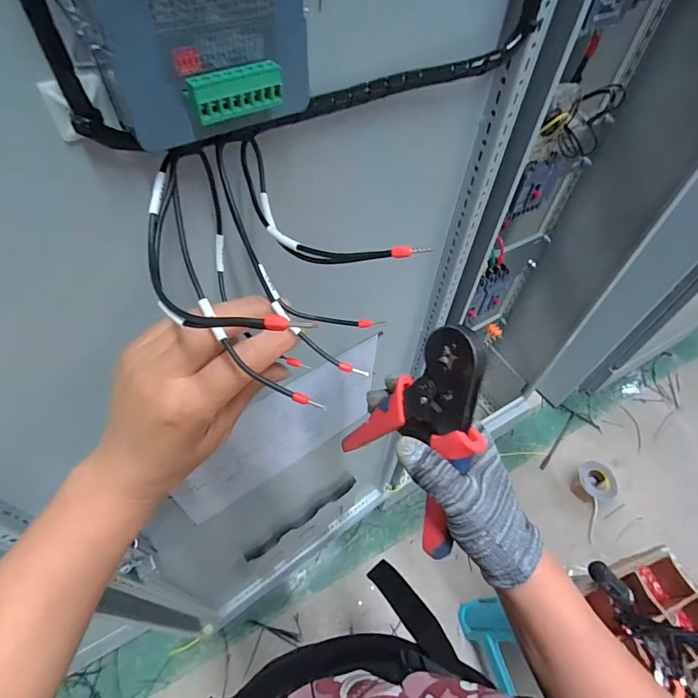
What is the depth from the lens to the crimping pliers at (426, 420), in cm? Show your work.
Edge pixels: (451, 326), (434, 558)
Actual size across the view ≈ 16.7 cm
Size in the image = √((451 - 434)² + (558 - 326)²) = 233 px
Focal length ≈ 420 px
Distance = focal length · actual size / size in the image = 420 · 16.7 / 233 = 30.1 cm
